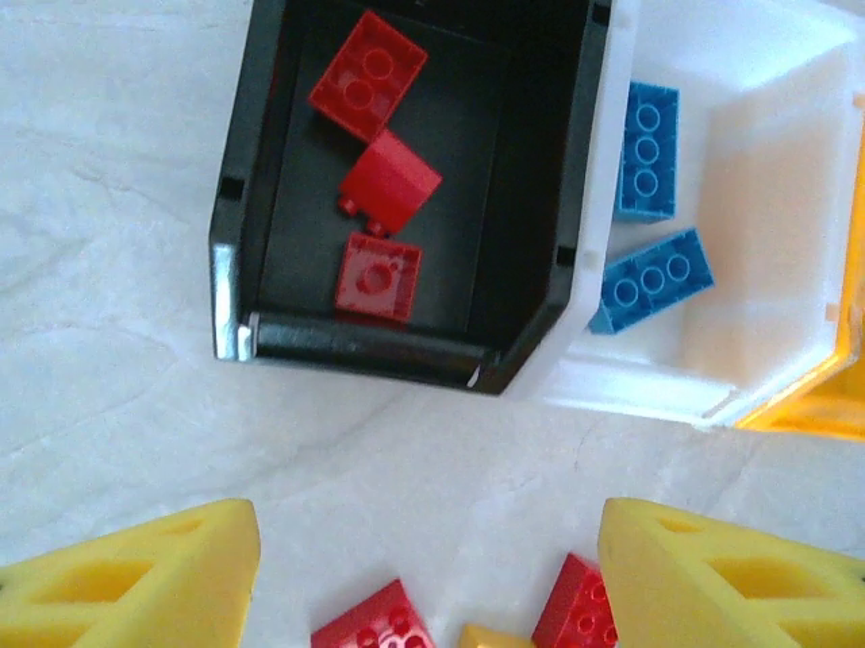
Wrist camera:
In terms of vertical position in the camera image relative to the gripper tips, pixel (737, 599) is further down.
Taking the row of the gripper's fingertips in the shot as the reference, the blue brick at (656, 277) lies above it.
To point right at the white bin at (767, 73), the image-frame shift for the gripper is up.
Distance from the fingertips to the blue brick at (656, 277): 21.1 centimetres.
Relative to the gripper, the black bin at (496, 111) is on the right.
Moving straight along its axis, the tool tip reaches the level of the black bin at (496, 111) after 21.3 centimetres.
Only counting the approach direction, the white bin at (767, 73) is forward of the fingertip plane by 21.2 centimetres.
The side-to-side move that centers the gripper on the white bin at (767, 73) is 16.5 centimetres to the right.
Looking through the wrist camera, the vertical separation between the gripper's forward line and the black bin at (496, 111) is 5.3 centimetres up.
